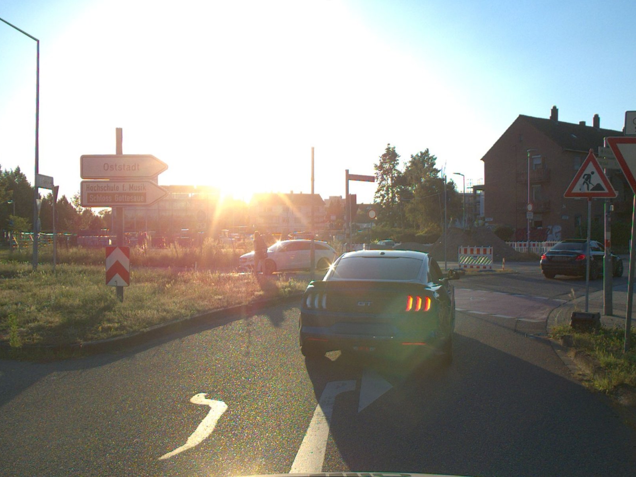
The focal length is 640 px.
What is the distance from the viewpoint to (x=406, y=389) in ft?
22.9

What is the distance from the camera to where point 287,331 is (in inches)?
445

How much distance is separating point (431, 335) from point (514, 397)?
104 centimetres

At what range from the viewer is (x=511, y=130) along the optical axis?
65472 mm

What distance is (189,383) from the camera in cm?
730

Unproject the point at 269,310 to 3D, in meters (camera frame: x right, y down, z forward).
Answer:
(-1.09, 1.54, 14.37)

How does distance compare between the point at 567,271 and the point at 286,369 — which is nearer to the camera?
the point at 286,369

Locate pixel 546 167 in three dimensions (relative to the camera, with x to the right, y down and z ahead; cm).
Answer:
(2215, -650, 6179)

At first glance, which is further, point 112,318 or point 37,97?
point 37,97

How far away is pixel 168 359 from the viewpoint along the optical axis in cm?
874

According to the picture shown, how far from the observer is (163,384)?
23.5 feet

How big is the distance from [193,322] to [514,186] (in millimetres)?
58751

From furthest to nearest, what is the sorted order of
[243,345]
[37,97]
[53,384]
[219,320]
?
[37,97] → [219,320] → [243,345] → [53,384]

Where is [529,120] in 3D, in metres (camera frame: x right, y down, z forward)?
(21.57, -11.46, 65.21)

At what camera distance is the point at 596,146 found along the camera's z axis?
2612 inches

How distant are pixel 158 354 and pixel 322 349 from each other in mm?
2892

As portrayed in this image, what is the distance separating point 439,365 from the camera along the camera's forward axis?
714 centimetres

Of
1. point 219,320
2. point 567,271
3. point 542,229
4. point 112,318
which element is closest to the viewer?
point 112,318

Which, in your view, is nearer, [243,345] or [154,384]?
[154,384]

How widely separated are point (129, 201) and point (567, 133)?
204 ft

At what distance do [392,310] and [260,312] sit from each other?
7.12m

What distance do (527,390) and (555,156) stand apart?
58506 millimetres

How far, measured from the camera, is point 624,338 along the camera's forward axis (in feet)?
29.4
